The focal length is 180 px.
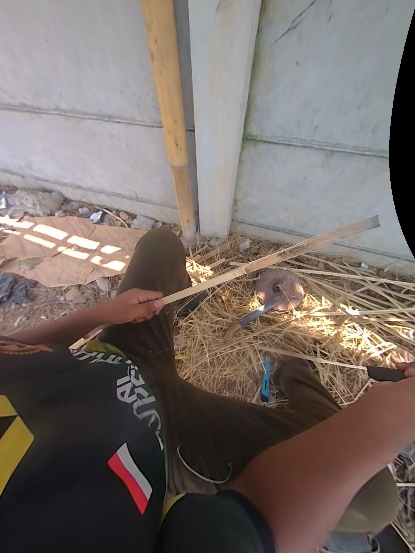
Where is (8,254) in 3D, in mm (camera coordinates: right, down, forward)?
(-1195, -134, 1053)

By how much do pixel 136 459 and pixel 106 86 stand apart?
118.1 cm

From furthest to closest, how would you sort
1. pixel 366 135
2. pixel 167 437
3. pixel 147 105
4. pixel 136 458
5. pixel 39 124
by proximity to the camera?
pixel 39 124 > pixel 147 105 > pixel 366 135 > pixel 167 437 > pixel 136 458

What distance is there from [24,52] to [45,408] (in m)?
1.297

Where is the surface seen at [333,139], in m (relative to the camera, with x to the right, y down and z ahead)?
(0.437, -0.473, 0.605)

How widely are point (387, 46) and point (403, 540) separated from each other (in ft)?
4.064

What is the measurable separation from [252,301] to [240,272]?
51.2 centimetres

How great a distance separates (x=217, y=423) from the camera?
33.3 cm

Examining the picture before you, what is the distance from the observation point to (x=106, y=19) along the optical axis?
0.564m

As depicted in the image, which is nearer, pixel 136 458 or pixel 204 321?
pixel 136 458

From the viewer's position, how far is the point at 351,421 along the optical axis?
228 millimetres

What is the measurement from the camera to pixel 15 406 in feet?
0.477

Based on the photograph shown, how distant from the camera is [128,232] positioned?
3.877 feet

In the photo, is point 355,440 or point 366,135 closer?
point 355,440

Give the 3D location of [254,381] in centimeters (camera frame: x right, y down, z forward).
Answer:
(18.3, 41.0, 68.0)

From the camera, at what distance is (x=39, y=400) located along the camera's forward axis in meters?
0.157

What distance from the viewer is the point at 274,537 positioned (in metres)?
0.189

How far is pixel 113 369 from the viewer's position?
27.4 centimetres

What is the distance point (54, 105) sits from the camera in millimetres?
834

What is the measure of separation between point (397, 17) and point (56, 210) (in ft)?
5.927

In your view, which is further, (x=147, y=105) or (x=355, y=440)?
(x=147, y=105)

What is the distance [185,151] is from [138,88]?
0.280 metres

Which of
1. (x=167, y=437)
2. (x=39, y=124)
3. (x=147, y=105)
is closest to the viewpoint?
(x=167, y=437)
